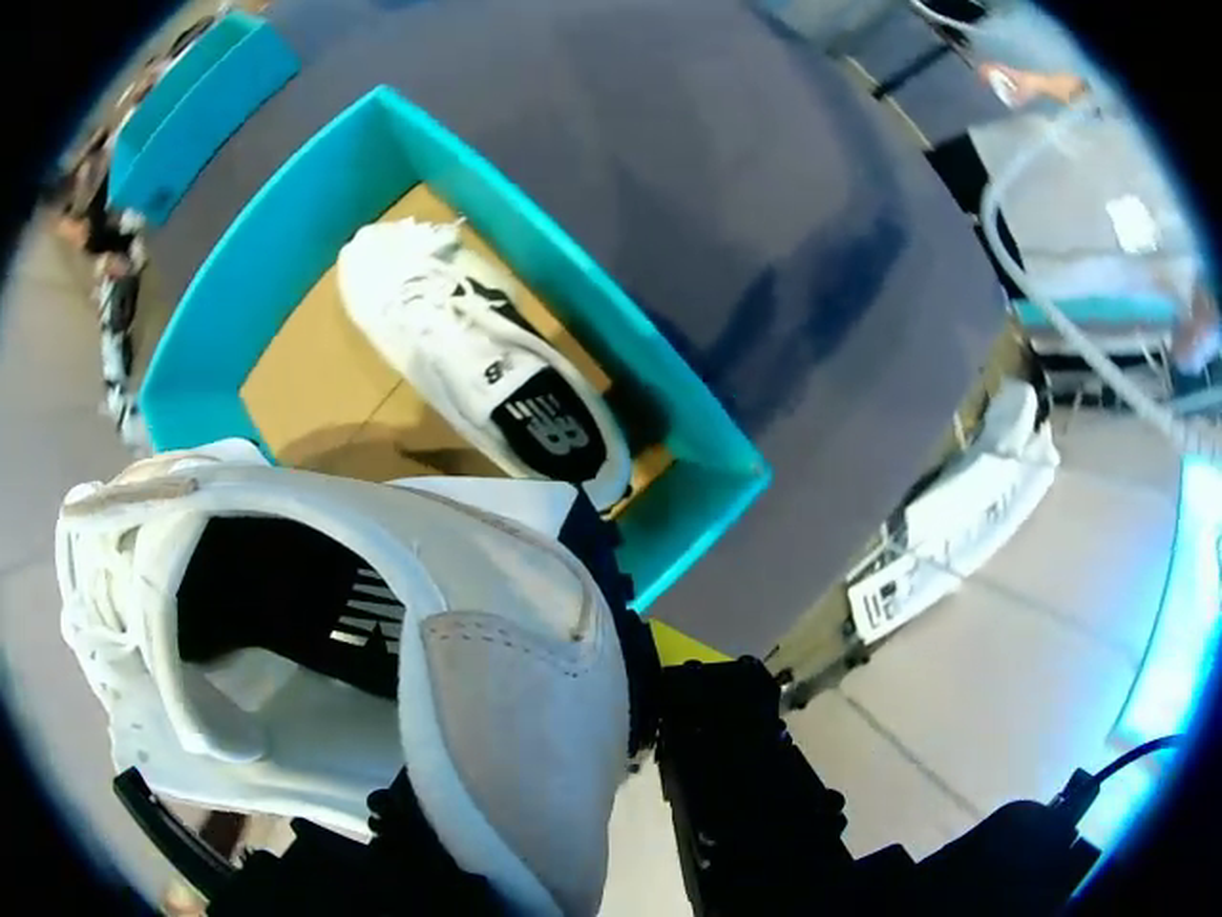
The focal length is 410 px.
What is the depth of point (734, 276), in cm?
33.4
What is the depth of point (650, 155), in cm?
30.7
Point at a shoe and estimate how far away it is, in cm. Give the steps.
Location: (430, 304)
Opposite edges: (440, 412), (530, 328)
Size in the image = √((530 − 440)² + (412 − 328)²) = 123 px
Real size ≈ 7.1 cm
Distance from the camera = focal length × real size ÷ size in the image = 410 × 7.1 ÷ 123 = 23.7 cm
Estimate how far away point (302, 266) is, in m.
0.24
